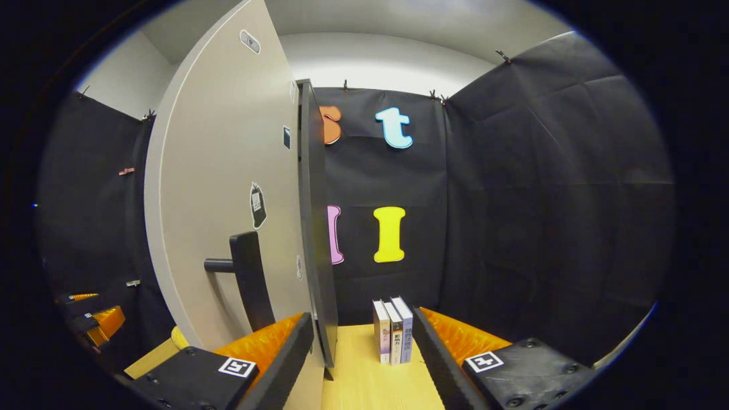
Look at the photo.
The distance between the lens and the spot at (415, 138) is 100.2 cm.
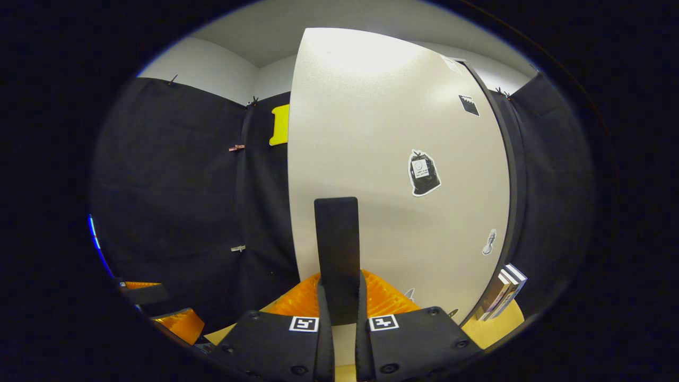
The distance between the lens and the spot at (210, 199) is 73.9 cm.
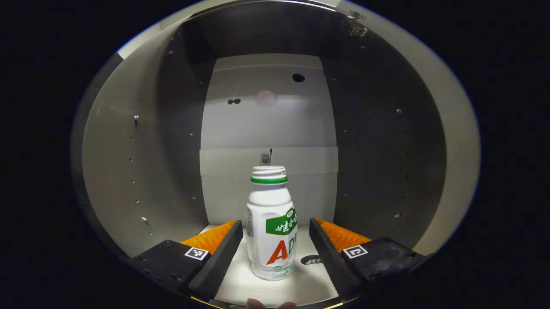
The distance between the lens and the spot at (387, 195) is 14.6 cm.
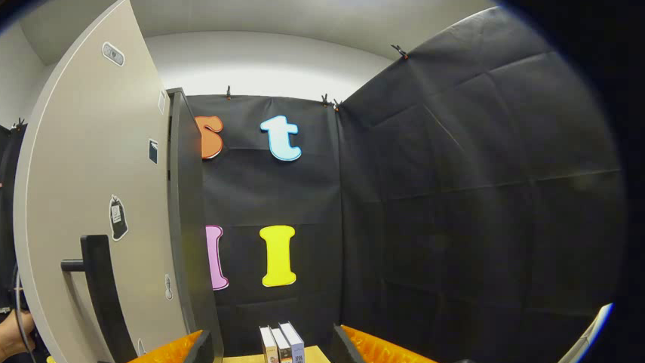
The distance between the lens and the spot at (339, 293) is 98.2 cm.
